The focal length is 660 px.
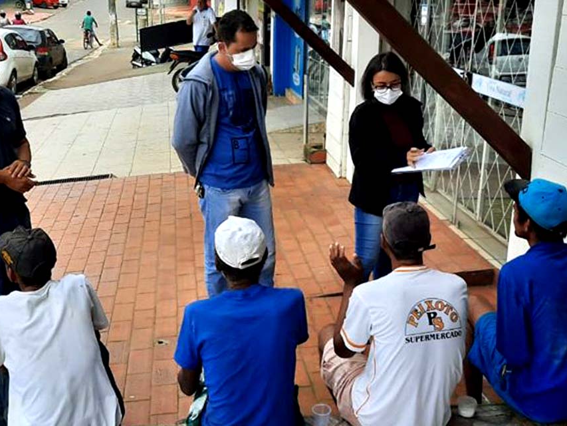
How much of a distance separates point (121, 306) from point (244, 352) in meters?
2.41

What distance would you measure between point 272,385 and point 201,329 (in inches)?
12.1

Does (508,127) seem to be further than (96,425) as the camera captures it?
Yes

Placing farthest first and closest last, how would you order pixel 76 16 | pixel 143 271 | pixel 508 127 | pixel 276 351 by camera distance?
pixel 76 16 > pixel 143 271 > pixel 508 127 > pixel 276 351

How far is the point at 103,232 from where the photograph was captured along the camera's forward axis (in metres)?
5.79

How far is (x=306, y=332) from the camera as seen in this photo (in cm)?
241

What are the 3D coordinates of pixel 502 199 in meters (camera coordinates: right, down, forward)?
(1.71, -0.11, 5.21)

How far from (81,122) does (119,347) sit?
24.1 feet

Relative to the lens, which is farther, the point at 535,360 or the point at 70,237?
the point at 70,237

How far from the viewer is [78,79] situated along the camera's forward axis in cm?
1702

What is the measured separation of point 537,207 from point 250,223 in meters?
1.02

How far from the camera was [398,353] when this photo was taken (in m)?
2.27

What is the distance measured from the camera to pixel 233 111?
3497 millimetres

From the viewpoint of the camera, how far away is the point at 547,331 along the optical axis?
91.5 inches

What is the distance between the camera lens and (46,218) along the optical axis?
615 cm

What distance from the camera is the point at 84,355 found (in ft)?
7.95

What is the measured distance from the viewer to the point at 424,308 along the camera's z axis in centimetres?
227

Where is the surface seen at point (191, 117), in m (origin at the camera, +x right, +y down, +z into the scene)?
(-0.48, -0.49, 3.43)

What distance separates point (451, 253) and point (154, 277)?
89.9 inches

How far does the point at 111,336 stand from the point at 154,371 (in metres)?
0.53

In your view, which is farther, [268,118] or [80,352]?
[268,118]

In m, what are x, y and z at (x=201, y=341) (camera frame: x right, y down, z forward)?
(-0.28, 0.44, 2.25)

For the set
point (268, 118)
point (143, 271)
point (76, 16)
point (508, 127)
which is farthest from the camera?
point (76, 16)
